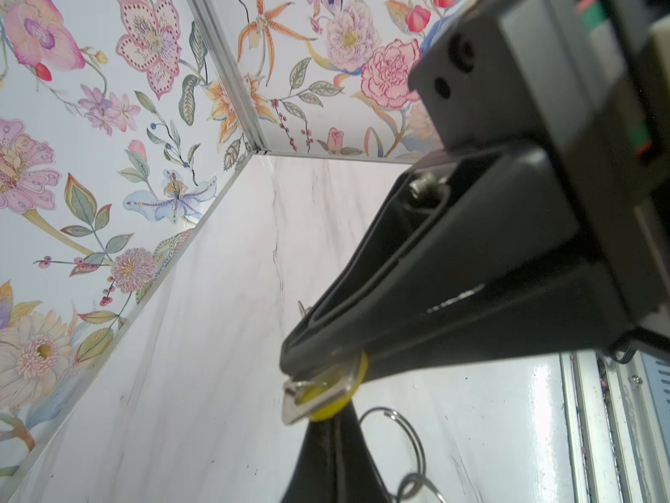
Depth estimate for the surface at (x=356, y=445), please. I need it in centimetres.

It's roughly 7.0 cm from the lens.

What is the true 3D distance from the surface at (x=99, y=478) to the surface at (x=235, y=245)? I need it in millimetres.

Best guess: 397 mm.

